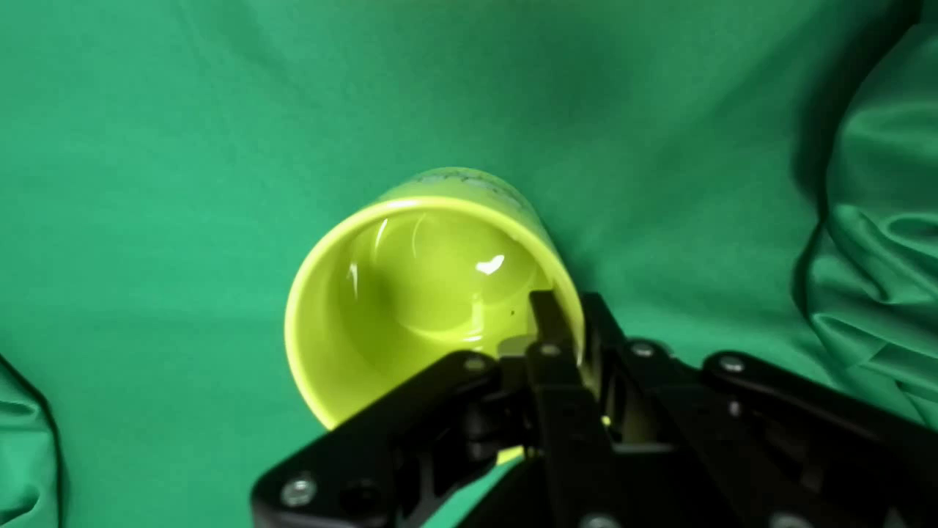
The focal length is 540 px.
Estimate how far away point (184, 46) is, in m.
0.22
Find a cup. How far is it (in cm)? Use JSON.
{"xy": [418, 277], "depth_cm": 22.6}
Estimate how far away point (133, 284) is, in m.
0.25
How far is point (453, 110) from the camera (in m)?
0.23
